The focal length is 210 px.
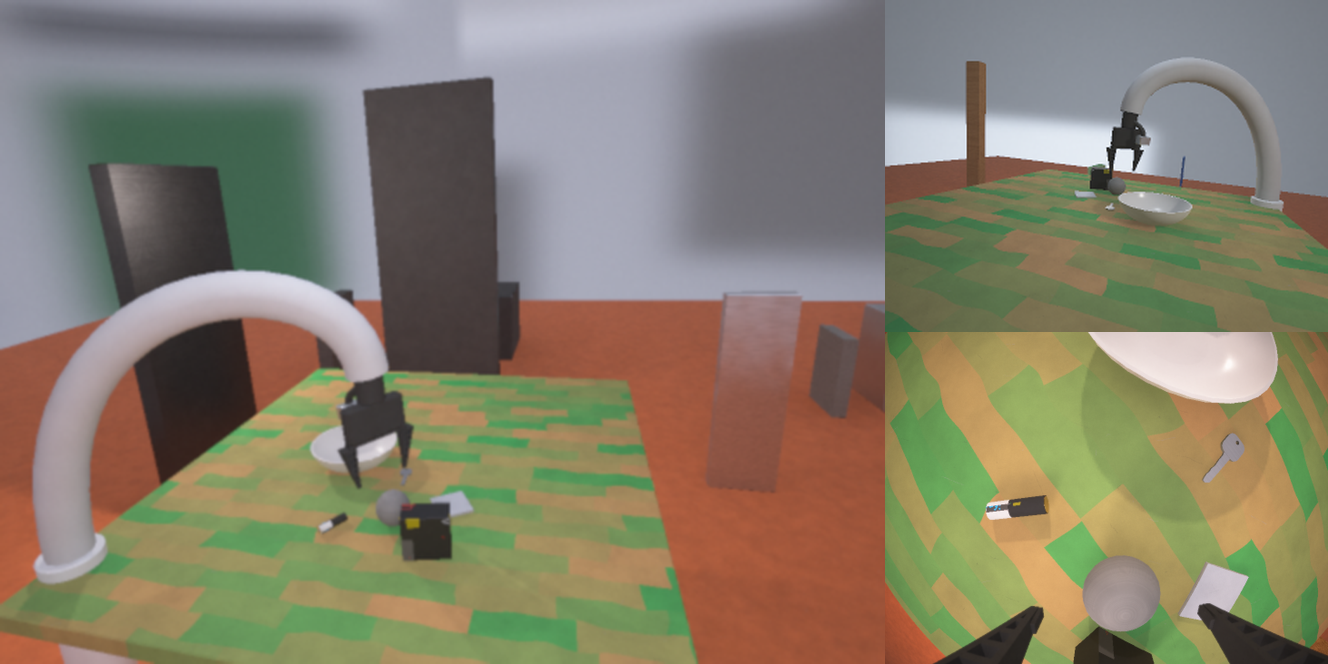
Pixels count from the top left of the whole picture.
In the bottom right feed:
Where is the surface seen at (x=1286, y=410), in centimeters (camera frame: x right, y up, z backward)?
(19.7, 10.0, -16.3)

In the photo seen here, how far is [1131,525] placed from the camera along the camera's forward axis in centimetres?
16.9

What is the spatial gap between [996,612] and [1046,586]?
6.9 centimetres

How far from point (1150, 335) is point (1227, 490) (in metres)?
0.153

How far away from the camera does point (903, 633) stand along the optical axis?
33.22 inches

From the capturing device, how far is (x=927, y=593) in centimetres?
16.9

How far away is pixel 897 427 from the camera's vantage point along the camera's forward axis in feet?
0.493

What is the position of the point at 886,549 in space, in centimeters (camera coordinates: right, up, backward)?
(-28.0, -5.8, -16.2)

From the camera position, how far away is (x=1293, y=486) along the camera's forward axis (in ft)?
0.562

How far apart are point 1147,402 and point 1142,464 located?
0.052 m

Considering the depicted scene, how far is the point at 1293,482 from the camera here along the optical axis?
17.1cm

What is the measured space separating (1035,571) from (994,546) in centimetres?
4.3

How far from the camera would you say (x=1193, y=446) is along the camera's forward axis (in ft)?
0.540

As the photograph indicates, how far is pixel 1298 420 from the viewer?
0.540 ft

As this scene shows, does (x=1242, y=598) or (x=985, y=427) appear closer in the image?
(x=985, y=427)
